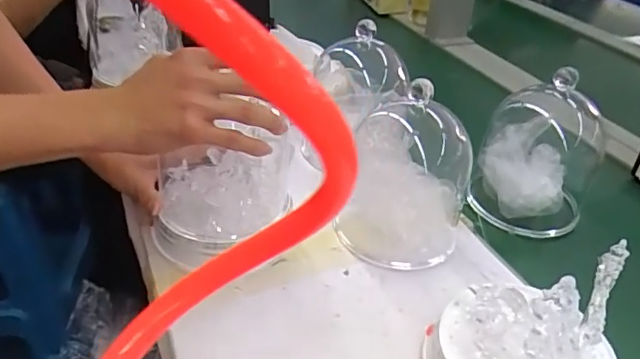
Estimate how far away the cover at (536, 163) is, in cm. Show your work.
Edges: (574, 67), (510, 232)
Physical size ≈ 20.1 cm
Size in the image = √((574 - 510)² + (232 - 67)²) = 177 px
Focal length ≈ 530 px
Depth = focal length · physical size / size in the image = 530 · 20.1 / 177 = 60.2 cm
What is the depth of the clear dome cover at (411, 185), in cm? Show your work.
Edges: (427, 80), (383, 267)
Physical size ≈ 19.5 cm
Size in the image = √((427 - 383)² + (267 - 80)²) = 192 px
Depth = focal length · physical size / size in the image = 530 · 19.5 / 192 = 53.8 cm
